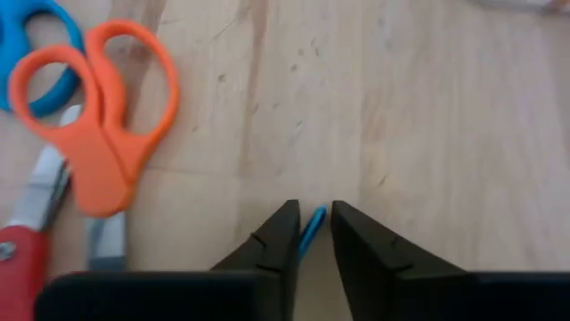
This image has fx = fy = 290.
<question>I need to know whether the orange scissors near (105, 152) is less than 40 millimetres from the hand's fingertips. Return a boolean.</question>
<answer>false</answer>
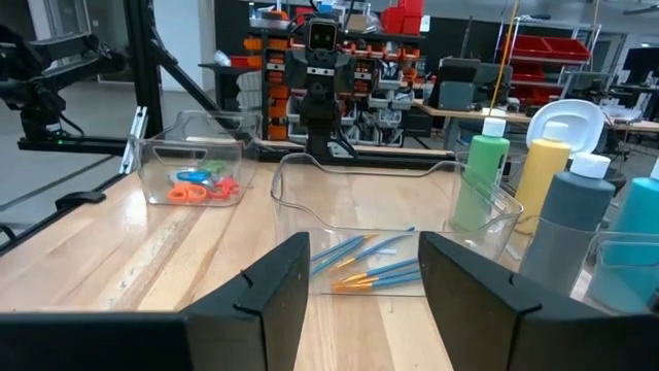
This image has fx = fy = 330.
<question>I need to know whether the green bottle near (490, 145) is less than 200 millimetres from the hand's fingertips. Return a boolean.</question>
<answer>false</answer>
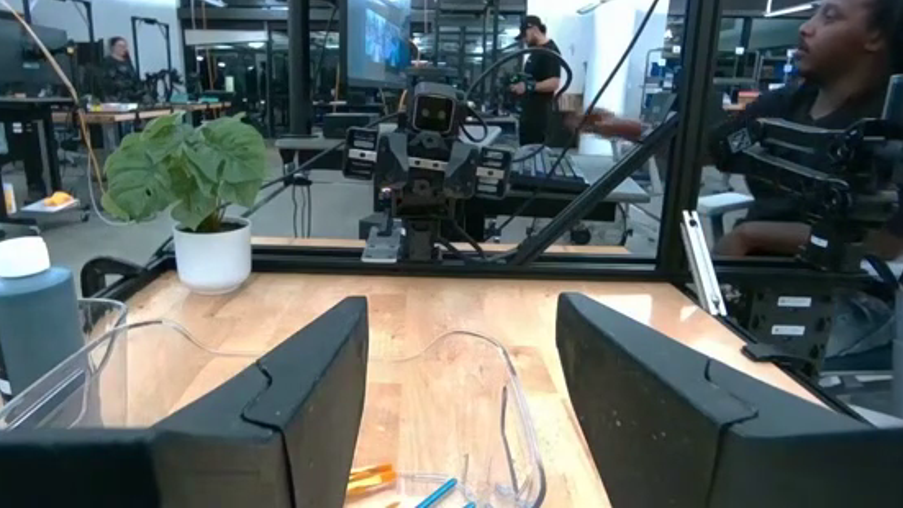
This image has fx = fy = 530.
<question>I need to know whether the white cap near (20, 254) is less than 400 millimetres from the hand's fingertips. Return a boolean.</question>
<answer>true</answer>
